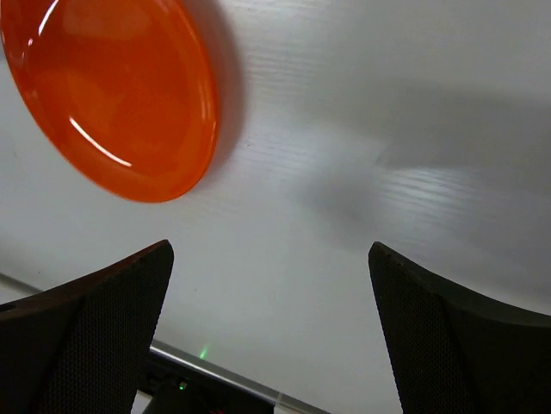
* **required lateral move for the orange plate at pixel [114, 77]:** Left.
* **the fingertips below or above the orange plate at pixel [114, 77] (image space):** Below.
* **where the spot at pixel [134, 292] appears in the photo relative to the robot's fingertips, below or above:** Below.
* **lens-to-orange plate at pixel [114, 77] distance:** 0.205 m.
